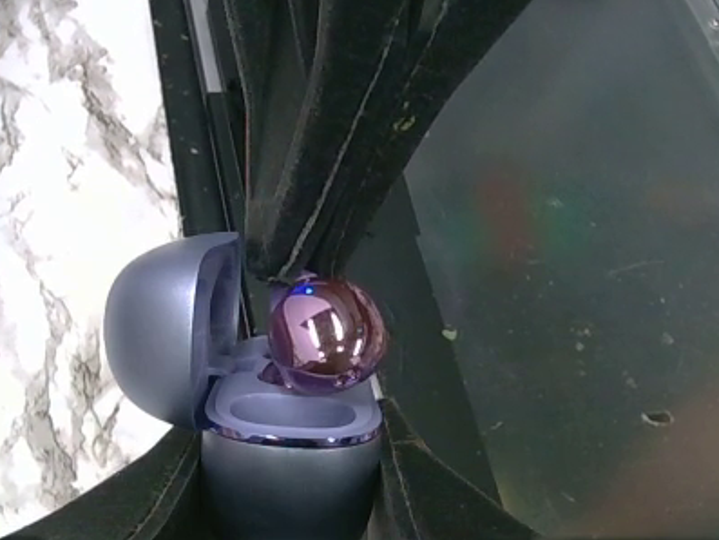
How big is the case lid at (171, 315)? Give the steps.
Physical size ≈ 2.7 cm
Edge pixels: (167, 420), (175, 241)
Apparent size = √((175 − 167)² + (420 − 241)²) = 179 px
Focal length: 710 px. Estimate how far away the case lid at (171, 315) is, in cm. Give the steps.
Distance from the camera = focal length × physical size / apparent size = 710 × 2.7 / 179 = 10.7 cm
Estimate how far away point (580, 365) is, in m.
0.468
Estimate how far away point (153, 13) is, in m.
0.504
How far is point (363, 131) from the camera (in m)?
0.096
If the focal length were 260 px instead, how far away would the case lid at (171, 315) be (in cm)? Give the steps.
Distance from the camera = focal length × physical size / apparent size = 260 × 2.7 / 179 = 3.9 cm
